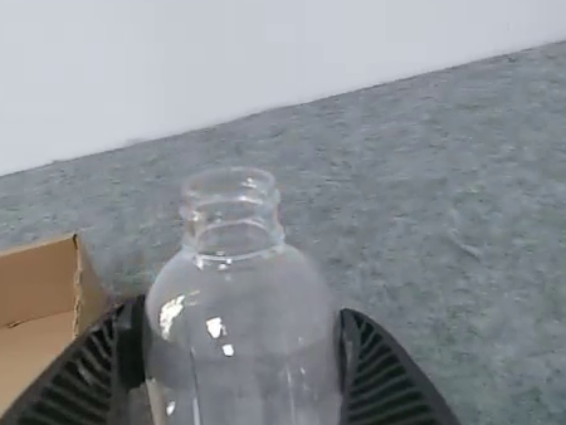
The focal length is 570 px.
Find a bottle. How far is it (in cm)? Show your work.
Location: (243, 382)
Edge pixels: (147, 341), (335, 333)
Size in pixels = √((335 - 147)² + (341 - 333)²) = 188 px
Real size ≈ 4.0 cm
Depth = focal length · real size / size in pixels = 570 · 4.0 / 188 = 12.1 cm
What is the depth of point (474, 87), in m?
0.450
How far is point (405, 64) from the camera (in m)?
0.477
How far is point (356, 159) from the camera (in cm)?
40.4
